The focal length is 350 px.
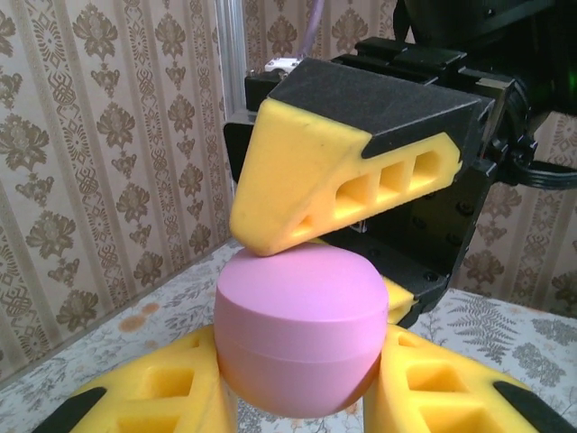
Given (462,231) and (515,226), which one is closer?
(462,231)

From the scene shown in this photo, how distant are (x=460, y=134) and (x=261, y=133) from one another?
0.052 m

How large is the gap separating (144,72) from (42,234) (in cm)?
30.8

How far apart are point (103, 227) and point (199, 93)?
325 mm

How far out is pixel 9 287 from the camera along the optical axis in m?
0.478

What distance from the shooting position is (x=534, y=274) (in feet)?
1.993

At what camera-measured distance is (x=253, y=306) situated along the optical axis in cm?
6.6

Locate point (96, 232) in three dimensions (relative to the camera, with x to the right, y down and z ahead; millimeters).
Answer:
(-321, 25, 573)

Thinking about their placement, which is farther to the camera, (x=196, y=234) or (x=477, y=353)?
(x=196, y=234)

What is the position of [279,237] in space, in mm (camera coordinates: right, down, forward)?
(-3, 5, 85)

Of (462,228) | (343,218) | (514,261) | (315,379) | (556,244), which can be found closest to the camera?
(315,379)

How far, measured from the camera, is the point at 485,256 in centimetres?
63.9

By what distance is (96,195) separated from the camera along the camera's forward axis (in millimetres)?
564

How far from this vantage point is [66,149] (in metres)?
0.510

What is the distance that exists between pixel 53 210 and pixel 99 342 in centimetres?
20.8

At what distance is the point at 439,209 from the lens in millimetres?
138

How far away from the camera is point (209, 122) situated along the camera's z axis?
2.458 feet

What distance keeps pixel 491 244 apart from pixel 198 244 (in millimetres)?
591

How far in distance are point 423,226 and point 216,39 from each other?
28.27 inches

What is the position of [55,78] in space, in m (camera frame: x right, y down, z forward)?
(-0.327, -0.192, 0.481)

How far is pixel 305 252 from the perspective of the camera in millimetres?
90

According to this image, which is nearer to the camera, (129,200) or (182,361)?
(182,361)

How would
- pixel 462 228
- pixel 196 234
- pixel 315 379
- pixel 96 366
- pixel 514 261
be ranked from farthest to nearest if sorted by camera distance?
pixel 196 234
pixel 514 261
pixel 96 366
pixel 462 228
pixel 315 379
